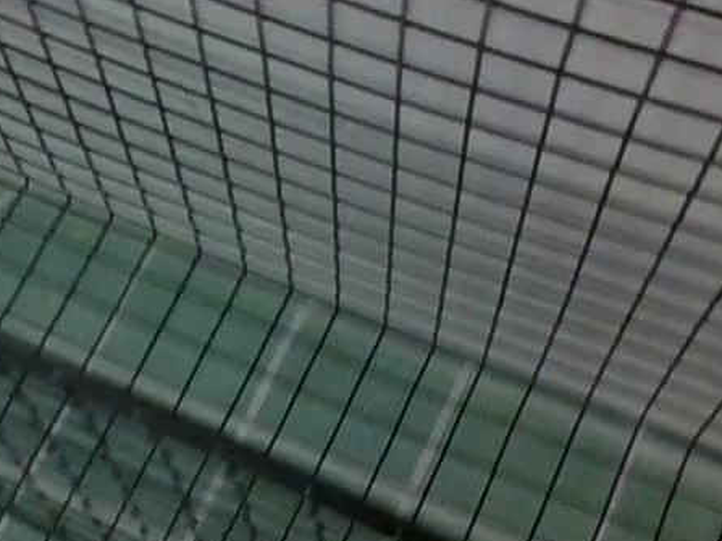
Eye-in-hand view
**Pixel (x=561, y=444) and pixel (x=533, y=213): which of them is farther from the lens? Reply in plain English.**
My answer is pixel (x=561, y=444).

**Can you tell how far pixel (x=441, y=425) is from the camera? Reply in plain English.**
Roughly 41.0 centimetres from the viewpoint.

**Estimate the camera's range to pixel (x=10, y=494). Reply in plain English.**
Approximately 40.0 centimetres.

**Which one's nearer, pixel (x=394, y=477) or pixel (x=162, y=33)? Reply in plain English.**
Pixel (x=162, y=33) is nearer the lens.

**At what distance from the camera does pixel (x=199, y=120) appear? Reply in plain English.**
Roughly 37.2 centimetres.

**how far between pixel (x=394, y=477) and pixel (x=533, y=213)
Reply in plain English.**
10.1 centimetres or so.

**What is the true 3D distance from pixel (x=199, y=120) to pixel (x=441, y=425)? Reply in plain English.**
Straight line: 11.0 centimetres.

